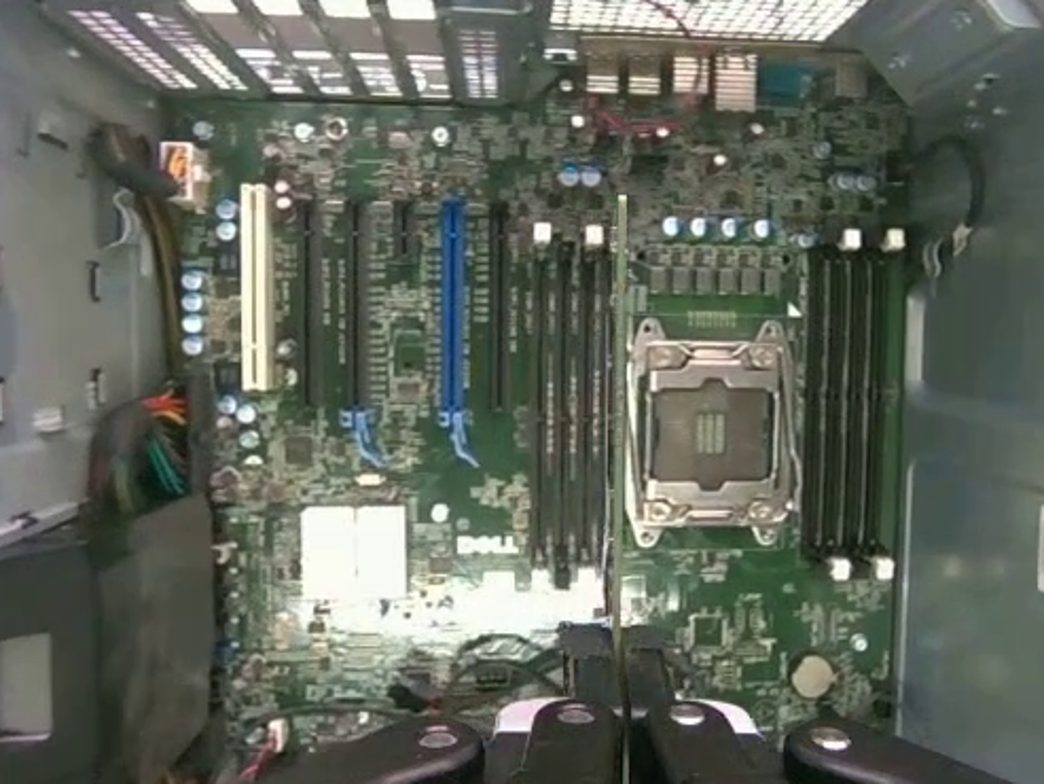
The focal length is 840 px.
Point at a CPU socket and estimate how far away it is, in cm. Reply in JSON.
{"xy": [710, 401], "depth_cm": 37.7}
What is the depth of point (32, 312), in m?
0.260
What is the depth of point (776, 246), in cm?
37.9
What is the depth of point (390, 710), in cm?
37.5
